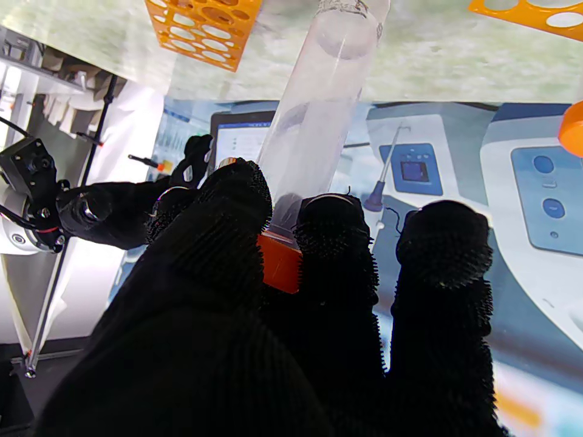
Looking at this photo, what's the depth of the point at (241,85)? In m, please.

about 0.679 m

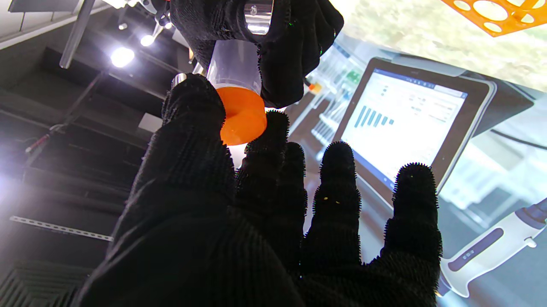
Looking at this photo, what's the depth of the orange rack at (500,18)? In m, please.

about 0.209 m

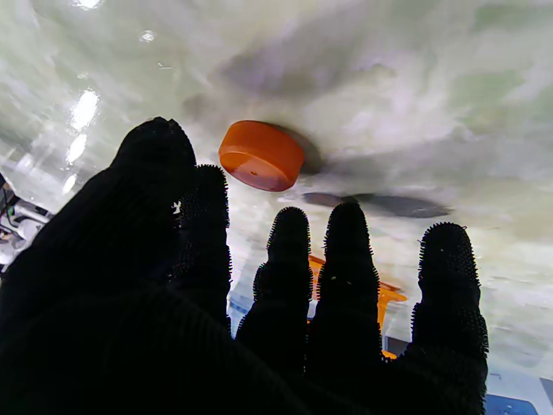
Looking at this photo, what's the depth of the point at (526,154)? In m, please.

about 0.093 m

